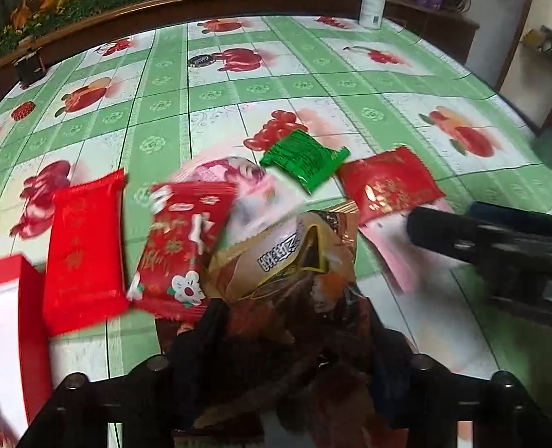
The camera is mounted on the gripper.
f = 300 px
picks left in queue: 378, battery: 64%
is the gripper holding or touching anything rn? Looks like a brown and gold packet
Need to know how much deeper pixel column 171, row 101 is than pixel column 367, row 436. 16.8 centimetres
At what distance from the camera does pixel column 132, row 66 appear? 34.8 centimetres
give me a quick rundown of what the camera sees A table with a green and white checked cover printed with fruit has several small shiny packets on it, in red, green, pink and brown. Dark gripper parts show along the bottom and right edges, close to a brown and gold wrapper. Part of a red-edged white object is at the left edge.
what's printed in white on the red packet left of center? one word Flower
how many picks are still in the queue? There are 378 picks left in the queue.
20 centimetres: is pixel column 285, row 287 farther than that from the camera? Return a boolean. false
